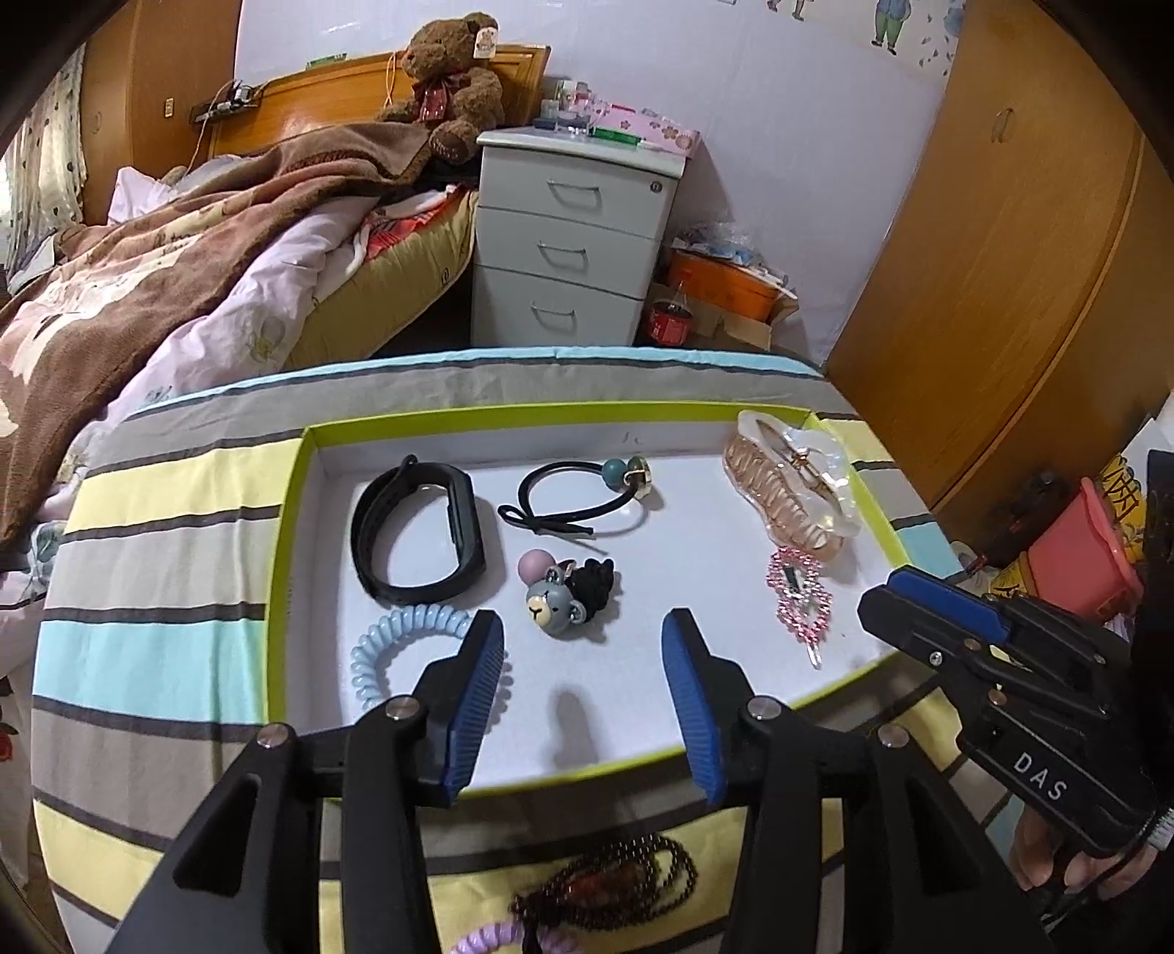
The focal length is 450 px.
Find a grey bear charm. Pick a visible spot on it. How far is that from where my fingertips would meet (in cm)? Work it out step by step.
Where the fingertips would meet: at (579, 623), depth ≈ 13.1 cm
Grey bear charm: at (569, 594), depth ≈ 15.8 cm
Forward = object depth − fingertip depth = 15.8 − 13.1 = 2.7 cm
Right of the fingertips ≈ -0.4 cm
Down from the fingertips ≈ -0.3 cm
Distance = √(forward² + right² + down²) = √(2.7² + (-0.4)² + (-0.3)²) = 2.7 cm
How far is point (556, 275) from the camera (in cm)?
85.5
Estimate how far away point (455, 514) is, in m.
0.173
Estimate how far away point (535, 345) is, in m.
0.998
